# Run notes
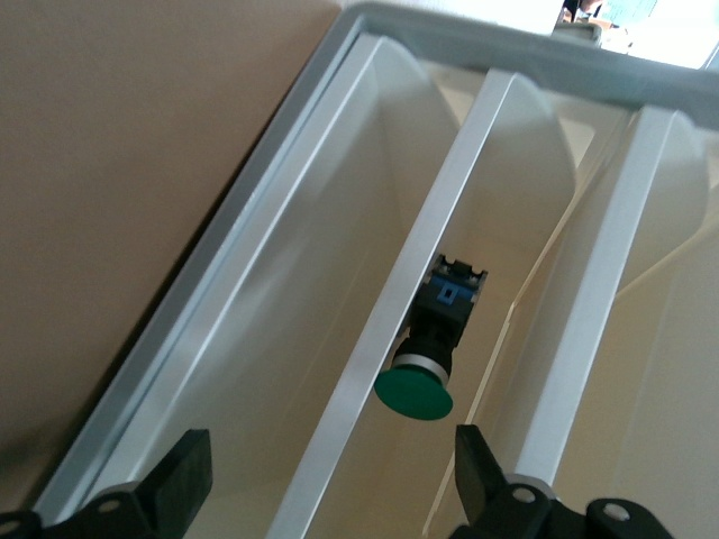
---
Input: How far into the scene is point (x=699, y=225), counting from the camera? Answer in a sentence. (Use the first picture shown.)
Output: Point (x=699, y=225) has a depth from the camera of 231 millimeters.
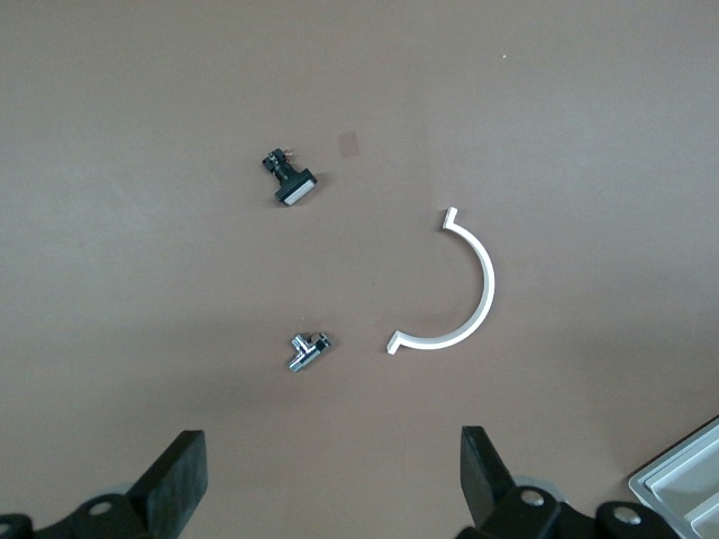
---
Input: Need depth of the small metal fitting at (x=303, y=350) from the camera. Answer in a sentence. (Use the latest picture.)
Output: The small metal fitting at (x=303, y=350) appears at a camera distance of 542 millimeters.
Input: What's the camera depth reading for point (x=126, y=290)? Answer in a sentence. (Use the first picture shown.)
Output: Point (x=126, y=290) appears at a camera distance of 158 millimeters.
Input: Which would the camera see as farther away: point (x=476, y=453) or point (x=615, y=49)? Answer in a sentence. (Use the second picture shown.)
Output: Of the pair point (x=476, y=453) and point (x=615, y=49), the one farther out is point (x=615, y=49).
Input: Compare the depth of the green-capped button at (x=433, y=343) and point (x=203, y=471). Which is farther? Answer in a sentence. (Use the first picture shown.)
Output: Of the two, the green-capped button at (x=433, y=343) and point (x=203, y=471), the farther is the green-capped button at (x=433, y=343).
